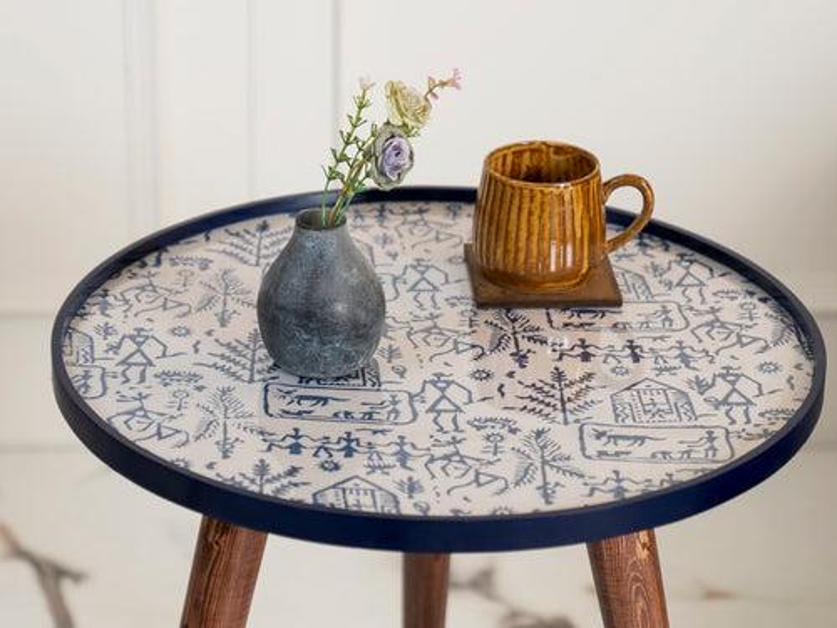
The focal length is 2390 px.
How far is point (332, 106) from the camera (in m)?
2.01
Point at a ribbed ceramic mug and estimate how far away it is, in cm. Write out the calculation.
Location: (546, 215)
Opposite edges: (474, 245), (641, 178)
Apparent size = √((641 - 474)² + (245 - 178)²) = 180 px
Real size ≈ 11.4 cm
Depth = focal length × real size / apparent size = 2390 × 11.4 / 180 = 151.4 cm
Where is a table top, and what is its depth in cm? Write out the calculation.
Location: (441, 389)
Opposite edges: (59, 375), (816, 396)
Apparent size = √((816 - 59)² + (396 - 375)²) = 757 px
Real size ≈ 44.5 cm
Depth = focal length × real size / apparent size = 2390 × 44.5 / 757 = 140.5 cm
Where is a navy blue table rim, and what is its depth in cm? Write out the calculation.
Location: (432, 528)
Opposite edges: (57, 401), (801, 441)
Apparent size = √((801 - 57)² + (441 - 401)²) = 745 px
Real size ≈ 40.2 cm
Depth = focal length × real size / apparent size = 2390 × 40.2 / 745 = 129.0 cm
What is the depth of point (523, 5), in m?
1.97
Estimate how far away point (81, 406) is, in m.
1.37
